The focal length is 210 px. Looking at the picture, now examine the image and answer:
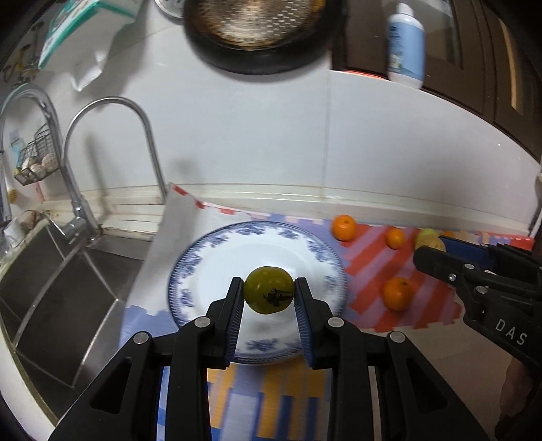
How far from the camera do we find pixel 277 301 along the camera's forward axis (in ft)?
0.361

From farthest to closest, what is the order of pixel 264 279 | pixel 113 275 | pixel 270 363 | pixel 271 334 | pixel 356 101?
pixel 113 275
pixel 356 101
pixel 271 334
pixel 270 363
pixel 264 279

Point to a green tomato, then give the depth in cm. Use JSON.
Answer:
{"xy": [269, 293], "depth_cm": 10.9}

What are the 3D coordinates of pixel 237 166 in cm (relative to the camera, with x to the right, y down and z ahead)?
(-5.1, -10.4, 32.6)

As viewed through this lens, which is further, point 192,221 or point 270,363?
point 192,221

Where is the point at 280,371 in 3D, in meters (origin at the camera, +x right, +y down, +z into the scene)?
(0.011, 0.132, 0.165)

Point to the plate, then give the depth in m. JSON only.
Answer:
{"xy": [209, 261], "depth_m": 0.277}

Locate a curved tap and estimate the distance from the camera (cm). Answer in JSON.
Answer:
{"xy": [113, 100], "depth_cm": 15.3}

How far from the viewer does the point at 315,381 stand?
0.154m

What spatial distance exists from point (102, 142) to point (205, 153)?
269mm

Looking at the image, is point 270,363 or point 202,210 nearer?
point 270,363

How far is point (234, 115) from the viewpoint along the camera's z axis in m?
0.274

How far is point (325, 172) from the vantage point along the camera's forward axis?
1.017ft

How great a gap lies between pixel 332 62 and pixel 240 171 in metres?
0.248

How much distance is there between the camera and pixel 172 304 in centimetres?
21.2

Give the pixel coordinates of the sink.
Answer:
[51, 288]

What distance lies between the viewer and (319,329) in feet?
0.248

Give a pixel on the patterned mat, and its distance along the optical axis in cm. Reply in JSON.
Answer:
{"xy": [362, 299], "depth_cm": 22.6}

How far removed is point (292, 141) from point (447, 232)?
1.056 feet

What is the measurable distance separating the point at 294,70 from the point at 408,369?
1.040 ft

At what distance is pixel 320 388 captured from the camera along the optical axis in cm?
14.8

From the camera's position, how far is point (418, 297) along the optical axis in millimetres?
216
